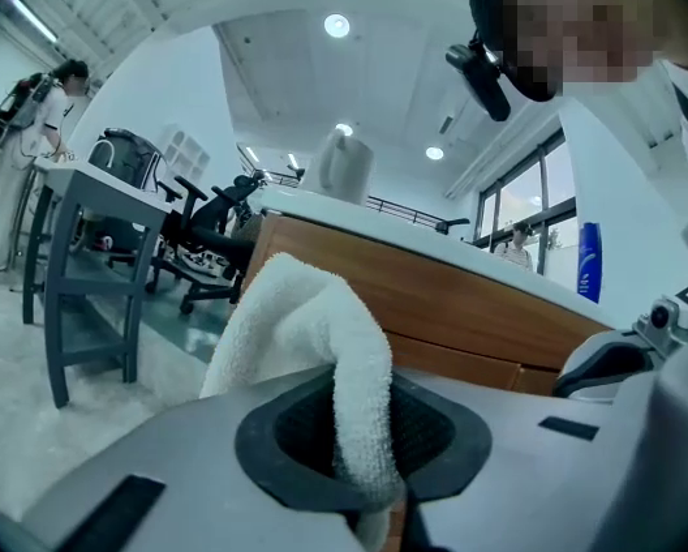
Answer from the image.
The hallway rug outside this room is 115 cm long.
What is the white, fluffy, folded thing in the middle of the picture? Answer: It is a cloth, like a small towel.
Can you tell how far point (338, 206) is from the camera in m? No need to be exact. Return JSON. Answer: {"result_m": 0.2}
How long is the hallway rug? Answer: 115 cm
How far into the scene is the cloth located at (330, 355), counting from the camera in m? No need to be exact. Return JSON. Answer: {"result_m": 0.1}
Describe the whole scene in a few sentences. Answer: A gripper holds a white fluffy cloth in front of a counter with wooden sides and a pale top, in a bright room with white walls. Black office chairs and a dark grey stool-like stand are on the left, where a person stands with gear on their back. Another person is in the background near the windows, and someone with a blurred face is close to the camera at the top right.
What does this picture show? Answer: It shows a close view of a gripper with a white cloth, beside a wood-sided counter in a bright indoor space with a few people around.
